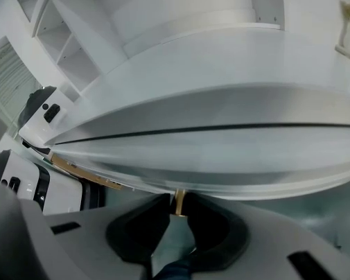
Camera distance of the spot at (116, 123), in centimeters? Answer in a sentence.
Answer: From the lens, the spot at (116, 123) is about 5.2 centimeters away.
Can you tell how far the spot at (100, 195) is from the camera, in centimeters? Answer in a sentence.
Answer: The z-distance from the camera to the spot at (100, 195) is 91.0 centimeters.
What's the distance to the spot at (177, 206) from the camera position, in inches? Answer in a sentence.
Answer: From the lens, the spot at (177, 206) is about 3.7 inches away.
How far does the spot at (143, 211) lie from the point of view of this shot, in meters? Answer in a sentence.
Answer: Relative to the camera, the spot at (143, 211) sits at a depth of 0.063 meters.
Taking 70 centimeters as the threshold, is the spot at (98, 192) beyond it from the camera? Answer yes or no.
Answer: yes
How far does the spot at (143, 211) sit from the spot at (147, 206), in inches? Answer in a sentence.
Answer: The segment joining the spot at (147, 206) and the spot at (143, 211) has a length of 0.3 inches.
